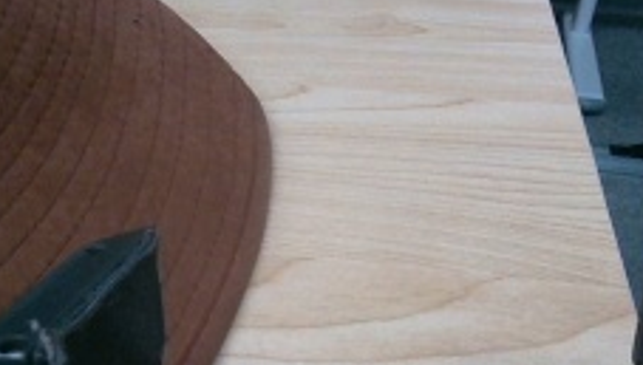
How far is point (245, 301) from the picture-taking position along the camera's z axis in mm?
166

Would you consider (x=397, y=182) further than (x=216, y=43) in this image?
No

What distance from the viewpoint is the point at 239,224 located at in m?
0.181

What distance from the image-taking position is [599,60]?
5.236 ft

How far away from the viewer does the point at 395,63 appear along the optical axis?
27.1 cm

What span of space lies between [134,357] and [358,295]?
3.56 inches

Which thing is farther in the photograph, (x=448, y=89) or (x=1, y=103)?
(x=448, y=89)

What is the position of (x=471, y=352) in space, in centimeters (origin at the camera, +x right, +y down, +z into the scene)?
(3.8, 4.3, 15.1)

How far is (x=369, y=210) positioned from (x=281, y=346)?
5.8 cm

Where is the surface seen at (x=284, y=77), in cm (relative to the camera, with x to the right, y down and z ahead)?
(-1.5, -4.3, 26.2)

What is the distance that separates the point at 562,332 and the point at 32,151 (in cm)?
13.9

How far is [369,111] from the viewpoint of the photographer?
0.241 metres

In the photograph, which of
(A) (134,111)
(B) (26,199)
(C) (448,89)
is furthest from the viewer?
(C) (448,89)

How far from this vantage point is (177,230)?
0.547ft

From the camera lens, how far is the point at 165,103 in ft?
0.625

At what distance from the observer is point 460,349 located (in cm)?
15.2

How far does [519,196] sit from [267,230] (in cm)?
8.2

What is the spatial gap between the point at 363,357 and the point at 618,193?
113.5 cm

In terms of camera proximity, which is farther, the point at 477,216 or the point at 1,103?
the point at 477,216

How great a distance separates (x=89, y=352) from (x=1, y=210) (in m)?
0.082

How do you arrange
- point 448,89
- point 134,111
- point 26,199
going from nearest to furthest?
point 26,199
point 134,111
point 448,89

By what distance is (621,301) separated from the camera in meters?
0.164

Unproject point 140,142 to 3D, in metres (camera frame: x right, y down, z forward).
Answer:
(-0.050, -0.011, 0.174)
